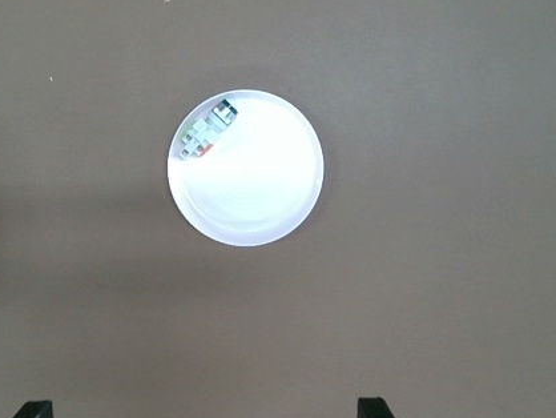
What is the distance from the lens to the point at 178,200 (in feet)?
2.014

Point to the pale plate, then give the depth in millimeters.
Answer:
(250, 195), 629 millimeters

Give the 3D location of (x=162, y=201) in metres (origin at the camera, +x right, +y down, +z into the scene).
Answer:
(-0.143, -0.009, 0.629)

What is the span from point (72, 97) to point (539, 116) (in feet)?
1.826

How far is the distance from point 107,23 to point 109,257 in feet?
0.929

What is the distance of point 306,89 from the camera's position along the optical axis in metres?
0.616

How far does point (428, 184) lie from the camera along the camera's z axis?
638mm

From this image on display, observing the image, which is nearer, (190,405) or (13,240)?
(13,240)

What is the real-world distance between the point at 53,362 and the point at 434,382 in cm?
49.9

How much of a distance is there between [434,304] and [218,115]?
0.356m

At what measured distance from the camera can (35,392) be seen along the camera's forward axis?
2.160ft

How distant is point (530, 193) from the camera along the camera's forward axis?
64.4 centimetres

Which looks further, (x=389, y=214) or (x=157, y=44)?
(x=389, y=214)

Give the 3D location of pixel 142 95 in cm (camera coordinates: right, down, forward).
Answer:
(-16.2, -13.6, 61.0)

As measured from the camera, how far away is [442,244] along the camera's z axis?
2.130 feet

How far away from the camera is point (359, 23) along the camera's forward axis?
60.8 centimetres

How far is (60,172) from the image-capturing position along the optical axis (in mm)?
619
